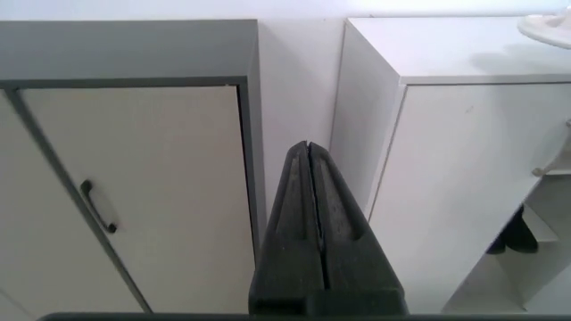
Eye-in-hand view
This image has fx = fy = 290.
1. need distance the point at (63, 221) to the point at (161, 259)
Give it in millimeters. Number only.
155
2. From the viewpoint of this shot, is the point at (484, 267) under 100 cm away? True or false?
True
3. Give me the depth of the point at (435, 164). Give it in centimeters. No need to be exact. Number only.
39
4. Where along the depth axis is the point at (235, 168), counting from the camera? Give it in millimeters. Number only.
375
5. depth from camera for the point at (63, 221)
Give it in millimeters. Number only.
422
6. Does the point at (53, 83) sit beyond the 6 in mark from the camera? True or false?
True
